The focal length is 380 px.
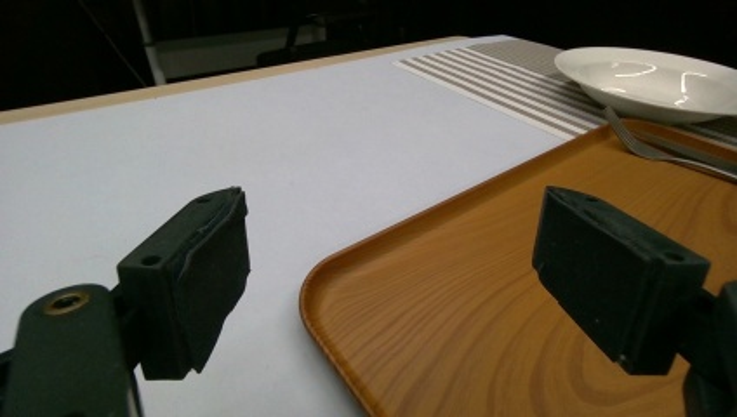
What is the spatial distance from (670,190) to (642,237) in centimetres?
27.5

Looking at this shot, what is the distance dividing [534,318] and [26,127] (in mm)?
455

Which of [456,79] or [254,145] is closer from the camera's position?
[254,145]

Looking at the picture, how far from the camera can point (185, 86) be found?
448 millimetres

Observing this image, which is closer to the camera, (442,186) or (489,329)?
(489,329)

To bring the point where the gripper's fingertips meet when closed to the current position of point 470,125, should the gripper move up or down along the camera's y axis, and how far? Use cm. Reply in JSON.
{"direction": "up", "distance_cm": 8.4}

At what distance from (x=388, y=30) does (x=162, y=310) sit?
4.741ft

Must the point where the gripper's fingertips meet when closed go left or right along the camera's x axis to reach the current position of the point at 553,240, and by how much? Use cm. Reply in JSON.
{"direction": "right", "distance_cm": 3.7}

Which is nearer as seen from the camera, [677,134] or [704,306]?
[704,306]

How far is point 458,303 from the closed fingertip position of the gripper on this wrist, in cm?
10.4

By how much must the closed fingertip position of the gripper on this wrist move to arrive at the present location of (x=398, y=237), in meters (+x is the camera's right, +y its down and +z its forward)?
(0.008, 0.015, 0.118)

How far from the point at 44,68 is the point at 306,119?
156.3cm

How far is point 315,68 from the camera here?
503 millimetres

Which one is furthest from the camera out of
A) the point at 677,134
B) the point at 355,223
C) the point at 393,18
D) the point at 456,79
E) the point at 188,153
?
the point at 393,18

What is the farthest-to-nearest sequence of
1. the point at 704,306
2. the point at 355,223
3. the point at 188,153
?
the point at 188,153 > the point at 355,223 > the point at 704,306

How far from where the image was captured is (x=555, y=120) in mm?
391

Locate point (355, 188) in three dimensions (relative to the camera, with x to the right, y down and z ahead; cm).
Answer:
(-1.0, -1.5, 28.4)

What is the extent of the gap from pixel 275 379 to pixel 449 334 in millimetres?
83

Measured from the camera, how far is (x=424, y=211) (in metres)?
0.240

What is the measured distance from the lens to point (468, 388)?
6.32 inches

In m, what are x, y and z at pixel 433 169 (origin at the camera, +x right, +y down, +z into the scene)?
(0.053, -0.032, 0.307)

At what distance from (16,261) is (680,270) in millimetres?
300

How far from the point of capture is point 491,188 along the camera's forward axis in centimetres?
27.2

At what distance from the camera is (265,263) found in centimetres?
22.1

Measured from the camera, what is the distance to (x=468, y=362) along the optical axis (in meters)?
0.170

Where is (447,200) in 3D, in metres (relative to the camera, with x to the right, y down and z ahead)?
(0.052, -0.005, 0.251)

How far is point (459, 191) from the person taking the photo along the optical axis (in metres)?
0.283
